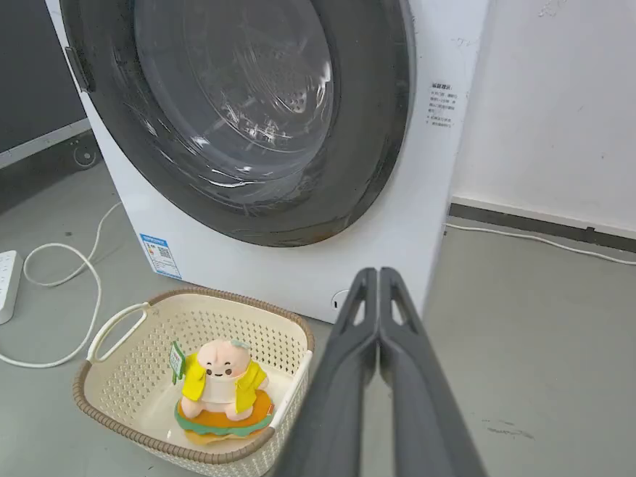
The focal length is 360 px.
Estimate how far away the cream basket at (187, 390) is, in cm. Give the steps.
Actual size: about 25.7 cm
Edges: (160, 456), (229, 293)
Size in the image = sqrt((229 - 160)^2 + (456 - 293)^2) = 177 px
Depth = focal length * actual size / size in the image = 360 * 25.7 / 177 = 52.3 cm
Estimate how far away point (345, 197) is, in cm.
46.6
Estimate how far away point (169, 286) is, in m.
0.805
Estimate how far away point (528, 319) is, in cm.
78.5
